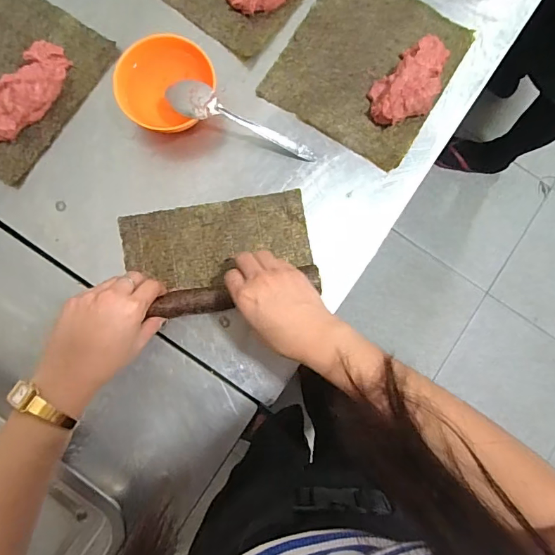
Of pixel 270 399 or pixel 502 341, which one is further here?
pixel 502 341

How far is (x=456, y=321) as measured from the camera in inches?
51.24

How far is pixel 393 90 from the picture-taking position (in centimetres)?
47.6

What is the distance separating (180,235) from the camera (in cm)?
48.2

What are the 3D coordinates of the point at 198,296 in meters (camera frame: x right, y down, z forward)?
(-0.082, 0.019, 0.450)

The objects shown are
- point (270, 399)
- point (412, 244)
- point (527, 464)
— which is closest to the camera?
point (527, 464)

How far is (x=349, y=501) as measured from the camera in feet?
1.11

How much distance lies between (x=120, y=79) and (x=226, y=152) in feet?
0.43

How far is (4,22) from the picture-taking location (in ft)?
1.61

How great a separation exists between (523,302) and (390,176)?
1052 mm

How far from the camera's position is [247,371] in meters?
0.47

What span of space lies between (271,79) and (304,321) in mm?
300

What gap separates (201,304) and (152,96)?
0.23 meters

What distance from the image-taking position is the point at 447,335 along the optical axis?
1.29 meters

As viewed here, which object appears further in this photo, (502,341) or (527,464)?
(502,341)

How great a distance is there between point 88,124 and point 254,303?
0.29 meters

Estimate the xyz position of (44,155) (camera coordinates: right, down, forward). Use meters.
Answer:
(-0.264, -0.138, 0.488)

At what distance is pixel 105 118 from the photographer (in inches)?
19.20

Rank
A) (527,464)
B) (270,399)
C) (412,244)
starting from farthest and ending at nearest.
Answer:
(412,244) > (270,399) > (527,464)

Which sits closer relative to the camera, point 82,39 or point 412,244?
point 82,39

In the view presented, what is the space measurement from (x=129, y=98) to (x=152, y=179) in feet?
0.29

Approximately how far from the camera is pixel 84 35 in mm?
499

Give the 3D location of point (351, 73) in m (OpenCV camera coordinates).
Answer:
(0.088, -0.244, 0.511)
